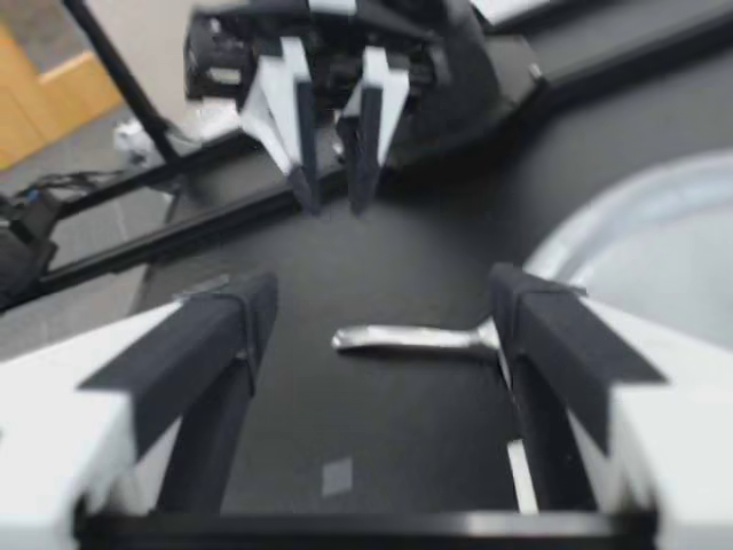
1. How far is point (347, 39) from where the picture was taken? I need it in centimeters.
39 cm
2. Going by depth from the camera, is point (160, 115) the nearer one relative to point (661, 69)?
no
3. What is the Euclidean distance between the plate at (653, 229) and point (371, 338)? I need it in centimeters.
20 cm
